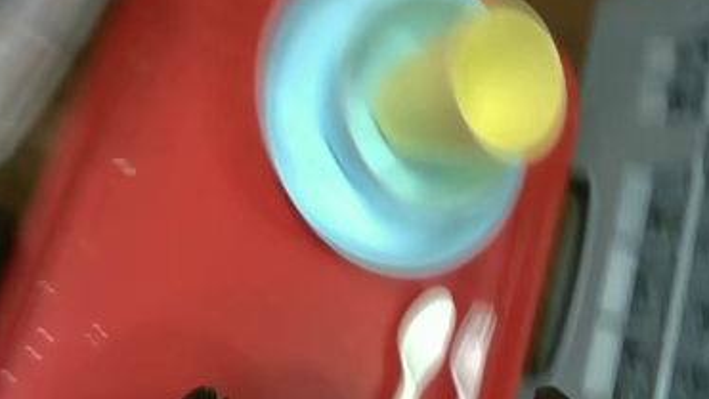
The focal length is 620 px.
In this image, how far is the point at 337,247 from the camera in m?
0.34

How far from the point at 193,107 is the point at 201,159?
26 millimetres

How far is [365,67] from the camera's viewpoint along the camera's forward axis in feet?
1.16

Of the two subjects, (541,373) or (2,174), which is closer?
(2,174)

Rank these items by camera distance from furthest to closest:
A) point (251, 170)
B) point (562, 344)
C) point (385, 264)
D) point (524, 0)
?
1. point (524, 0)
2. point (562, 344)
3. point (385, 264)
4. point (251, 170)

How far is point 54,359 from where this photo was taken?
0.28m

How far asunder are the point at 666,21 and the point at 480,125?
0.22 m

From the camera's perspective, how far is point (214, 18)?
0.32m

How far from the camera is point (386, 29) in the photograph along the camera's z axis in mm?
353

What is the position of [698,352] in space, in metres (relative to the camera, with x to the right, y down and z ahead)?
(0.275, 0.122, 0.481)

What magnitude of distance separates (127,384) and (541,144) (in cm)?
23.0

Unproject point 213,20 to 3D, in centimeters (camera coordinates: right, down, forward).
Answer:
(-7.2, -9.2, 32.1)

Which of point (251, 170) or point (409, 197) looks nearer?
point (251, 170)

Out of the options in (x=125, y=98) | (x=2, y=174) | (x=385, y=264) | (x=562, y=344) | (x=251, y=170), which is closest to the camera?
(x=2, y=174)

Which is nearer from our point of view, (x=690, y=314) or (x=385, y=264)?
(x=385, y=264)

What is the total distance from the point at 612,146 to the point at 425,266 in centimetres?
16.5

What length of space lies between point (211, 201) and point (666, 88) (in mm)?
300

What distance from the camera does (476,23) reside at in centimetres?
28.8

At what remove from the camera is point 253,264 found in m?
0.33

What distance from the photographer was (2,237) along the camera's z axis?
27.0 centimetres

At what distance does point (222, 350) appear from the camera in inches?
12.40

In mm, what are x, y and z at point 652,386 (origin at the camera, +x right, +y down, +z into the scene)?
(171, 107, 347)

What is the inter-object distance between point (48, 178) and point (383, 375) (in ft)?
0.68
